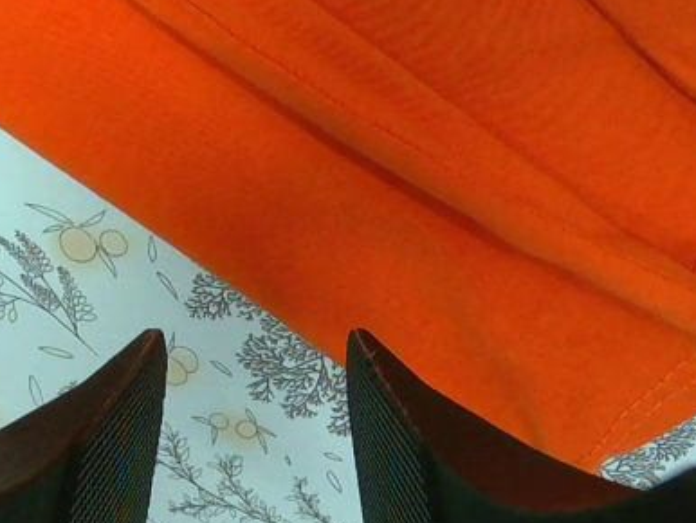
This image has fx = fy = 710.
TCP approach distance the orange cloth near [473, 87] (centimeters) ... 6.0
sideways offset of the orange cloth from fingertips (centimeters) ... right by 5.3
